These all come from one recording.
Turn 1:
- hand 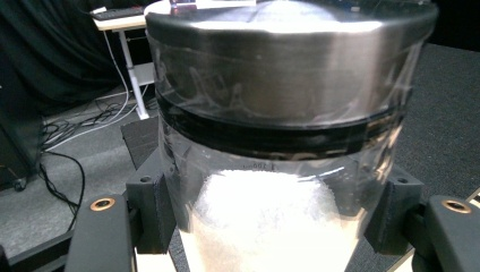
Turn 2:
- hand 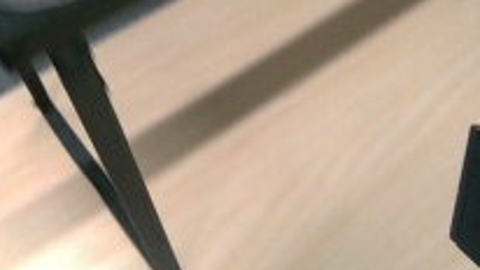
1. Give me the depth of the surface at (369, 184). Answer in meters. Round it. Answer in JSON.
{"answer_m": 0.4}
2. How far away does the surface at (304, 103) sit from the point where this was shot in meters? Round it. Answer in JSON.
{"answer_m": 0.4}
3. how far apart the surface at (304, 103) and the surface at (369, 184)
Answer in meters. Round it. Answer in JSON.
{"answer_m": 0.1}
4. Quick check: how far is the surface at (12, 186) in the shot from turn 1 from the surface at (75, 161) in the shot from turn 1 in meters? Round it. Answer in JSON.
{"answer_m": 0.3}
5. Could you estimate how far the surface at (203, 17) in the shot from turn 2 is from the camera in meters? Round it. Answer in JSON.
{"answer_m": 0.5}
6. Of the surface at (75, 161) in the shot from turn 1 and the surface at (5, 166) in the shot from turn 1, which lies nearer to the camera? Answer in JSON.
{"answer": "surface at (5, 166) in the shot from turn 1"}
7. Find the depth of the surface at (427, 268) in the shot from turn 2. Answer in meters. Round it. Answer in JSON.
{"answer_m": 0.4}
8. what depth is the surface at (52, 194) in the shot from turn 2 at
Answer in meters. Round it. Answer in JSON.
{"answer_m": 0.4}
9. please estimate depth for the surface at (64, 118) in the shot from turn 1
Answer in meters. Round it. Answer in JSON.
{"answer_m": 1.8}
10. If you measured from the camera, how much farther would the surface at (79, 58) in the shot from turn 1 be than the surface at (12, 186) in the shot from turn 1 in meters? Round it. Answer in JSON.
{"answer_m": 0.4}
